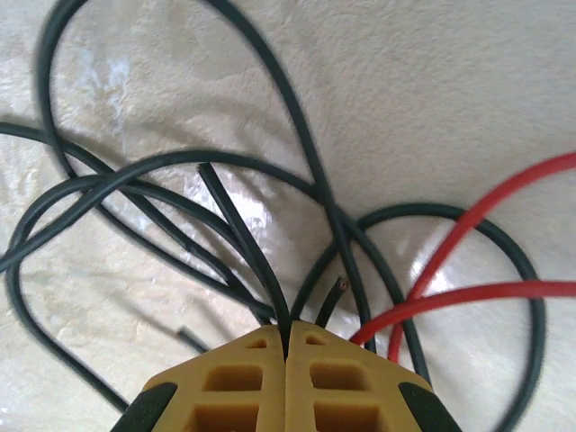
depth of the point at (67,393)
Reply in plain English.
Measured from the camera, the point at (67,393) is 15.7 centimetres away.
Quick one: depth of the point at (540,49)? Reply in plain English.
The point at (540,49) sits 6.4 centimetres from the camera.
Depth check: which is nearer the camera, the point at (109,229) or the point at (417,44)? Reply in plain English.
Checking the point at (109,229) against the point at (417,44), the one with less depth is the point at (417,44).
